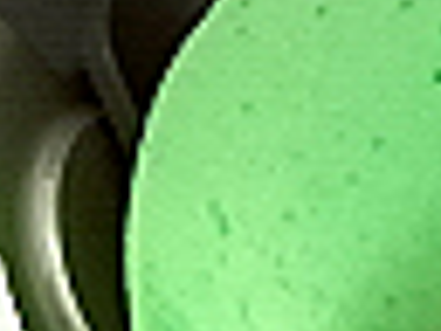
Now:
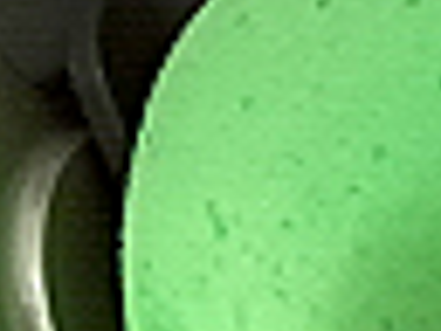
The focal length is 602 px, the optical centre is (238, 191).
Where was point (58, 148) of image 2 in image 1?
[73, 119]
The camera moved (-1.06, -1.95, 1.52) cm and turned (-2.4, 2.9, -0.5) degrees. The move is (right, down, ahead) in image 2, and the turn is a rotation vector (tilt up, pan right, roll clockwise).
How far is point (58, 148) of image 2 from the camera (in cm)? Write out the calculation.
Same point in image 1: (73, 119)
Lens distortion: small
With the camera's turn undone = (73, 119) rotated by (2.4, -2.9, 0.5) degrees = (39, 90)
Disparity in y = 90 - 148 = -58 px
Pixels from centre = 90 - 191 = -101 px
Depth = (focal length * move down - pixels from centre * move ahead) / disparity = (602 * (-1.95) - (-101) * 1.52) / (-58) = (-1173.9 - (-153.52)) / (-58) = -1020.38 / (-58) = 17.6 cm
